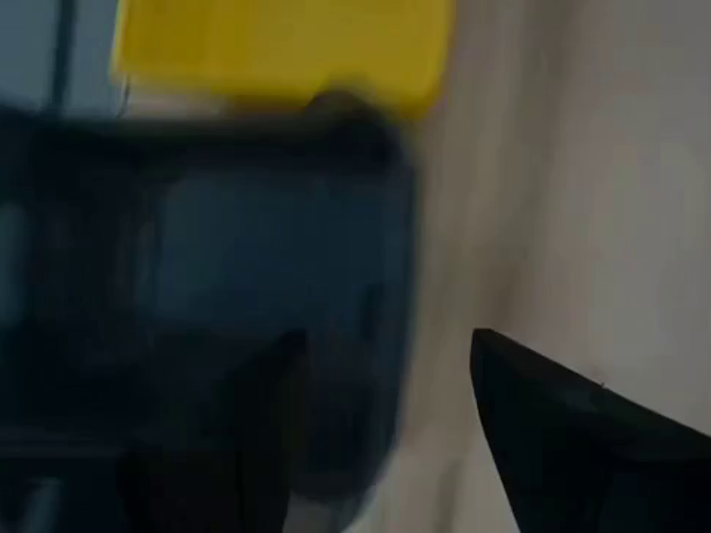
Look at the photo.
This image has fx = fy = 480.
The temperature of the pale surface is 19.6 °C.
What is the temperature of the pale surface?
The temperature of the pale surface is 19.6 °C.
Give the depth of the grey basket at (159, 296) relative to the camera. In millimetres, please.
303
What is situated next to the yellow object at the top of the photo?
A large, dark container is situated next to the yellow object.
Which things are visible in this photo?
A dark container, a yellow object, a pale surface and black gripper fingers.
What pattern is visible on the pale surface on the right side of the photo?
The pale surface bears blurred, darker brown streaks resembling wood grain.
